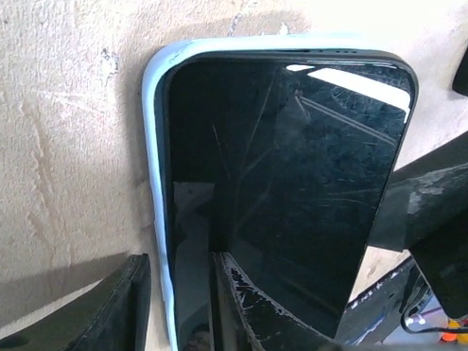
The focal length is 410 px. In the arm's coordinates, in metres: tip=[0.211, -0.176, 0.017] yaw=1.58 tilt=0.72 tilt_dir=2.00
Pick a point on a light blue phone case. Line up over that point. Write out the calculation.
Light blue phone case: at (151, 149)
Spot straight below the gripper: (178, 259)
Offset right in the image ≈ -0.006 m
Offset up in the image ≈ 0.044 m
Image right, in the arm's axes = (cos(yaw), sin(yaw)) = (cos(1.58), sin(1.58)) = (-0.009, 1.000)
Image up, in the arm's axes = (-sin(yaw), cos(yaw)) = (-1.000, -0.009)
Move = offset right × image right + offset up × image up = -0.006 × (-0.009, 1.000) + 0.044 × (-1.000, -0.009) = (-0.044, -0.006) m
Goal = tip + move = (0.211, -0.176) + (-0.044, -0.006) = (0.167, -0.182) m
Distance to move = √((-0.044)² + (-0.006)²) = 0.044 m
Already lined up (within 0.02 m)? 0.044 ≥ 0.02, so no
